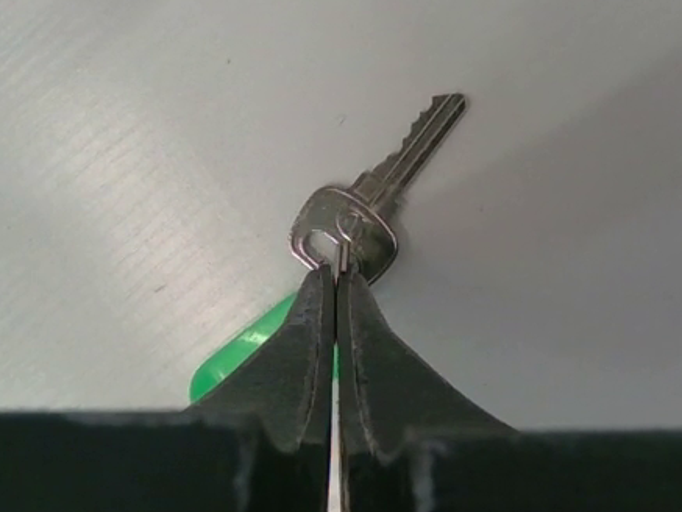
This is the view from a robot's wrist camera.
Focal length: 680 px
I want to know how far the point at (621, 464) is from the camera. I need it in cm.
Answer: 3.3 centimeters.
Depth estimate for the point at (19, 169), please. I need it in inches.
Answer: 6.7 inches.
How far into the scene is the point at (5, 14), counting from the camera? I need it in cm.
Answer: 16.7 centimeters.
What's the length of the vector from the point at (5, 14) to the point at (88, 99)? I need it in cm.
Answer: 3.2 centimeters.
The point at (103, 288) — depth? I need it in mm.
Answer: 171 millimeters.
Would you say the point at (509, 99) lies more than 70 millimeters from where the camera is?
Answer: Yes.
